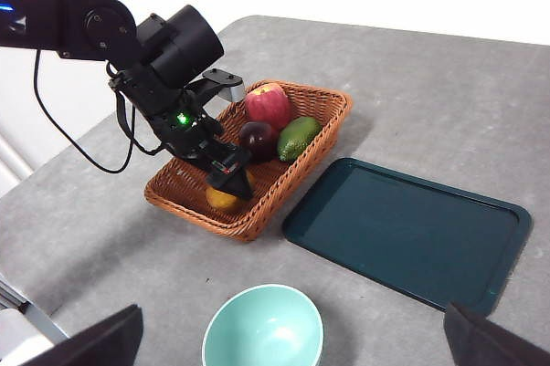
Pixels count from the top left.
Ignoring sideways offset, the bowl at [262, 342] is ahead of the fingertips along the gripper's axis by 25.7 centimeters.
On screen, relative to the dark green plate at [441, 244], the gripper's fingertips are lower.
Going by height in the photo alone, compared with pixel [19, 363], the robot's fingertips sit higher.
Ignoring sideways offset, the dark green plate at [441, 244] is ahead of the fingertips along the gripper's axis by 32.7 centimeters.
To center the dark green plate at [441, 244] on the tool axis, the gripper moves 17.0 centimeters to the right and 12.8 centimeters down.
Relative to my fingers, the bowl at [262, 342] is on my left.
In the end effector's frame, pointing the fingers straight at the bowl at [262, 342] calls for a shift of 3.3 centimeters to the left and 21.1 centimeters down.
